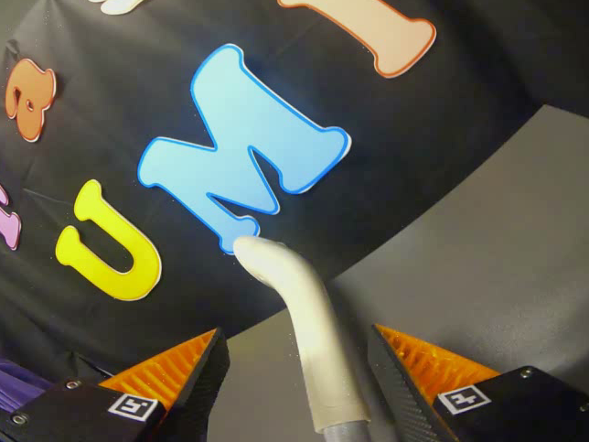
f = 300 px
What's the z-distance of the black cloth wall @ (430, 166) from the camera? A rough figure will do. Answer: The scene depth at the black cloth wall @ (430, 166) is 0.51 m.
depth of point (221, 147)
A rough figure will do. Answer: Looking through the camera, point (221, 147) is about 0.51 m away.
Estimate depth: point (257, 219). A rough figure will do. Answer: Judging by eye, point (257, 219) is 0.55 m from the camera.
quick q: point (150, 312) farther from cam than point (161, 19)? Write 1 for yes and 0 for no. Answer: 1
